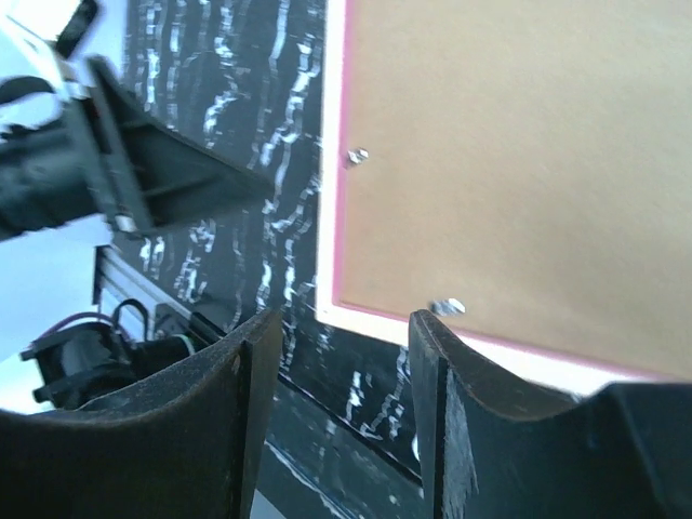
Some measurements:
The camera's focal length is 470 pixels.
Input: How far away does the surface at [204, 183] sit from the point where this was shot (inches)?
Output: 11.6 in
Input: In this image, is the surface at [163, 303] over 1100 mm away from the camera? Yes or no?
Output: no
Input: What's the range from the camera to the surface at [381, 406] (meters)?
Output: 0.340 m
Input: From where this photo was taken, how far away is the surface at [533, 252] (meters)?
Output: 0.245 m
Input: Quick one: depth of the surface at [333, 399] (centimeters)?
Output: 37.5 cm
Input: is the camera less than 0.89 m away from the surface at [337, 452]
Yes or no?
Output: yes
